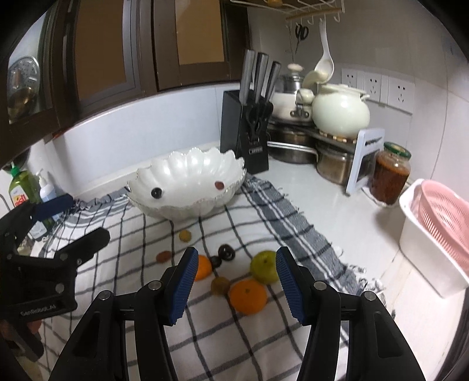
Would you mind estimating how wide the brownish fruit at pixel x=220, y=285 is (m)? Reply in plain English.
Answer: A grasp on the brownish fruit at pixel x=220, y=285 requires a jaw opening of about 0.026 m.
Who is nearer to the camera, the brownish fruit at pixel x=220, y=285 or the white scalloped bowl at pixel x=187, y=170? Reply in plain English.
Answer: Weighing the brownish fruit at pixel x=220, y=285 against the white scalloped bowl at pixel x=187, y=170 for camera distance, the nearer is the brownish fruit.
Estimate depth: the green fruit at pixel x=263, y=267. [m] Reply in plain English.
Answer: The camera sees the green fruit at pixel x=263, y=267 at a depth of 0.222 m.
